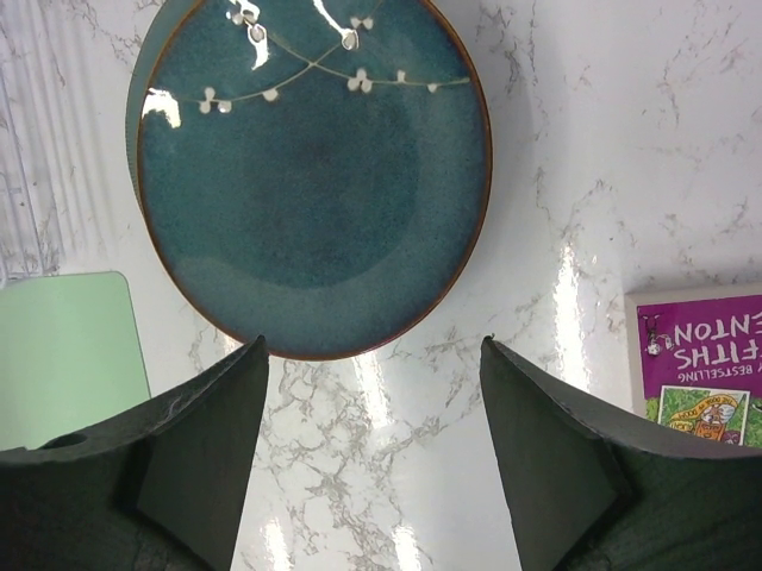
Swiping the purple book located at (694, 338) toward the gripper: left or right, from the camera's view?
Left
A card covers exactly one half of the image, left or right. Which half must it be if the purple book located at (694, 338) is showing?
Left
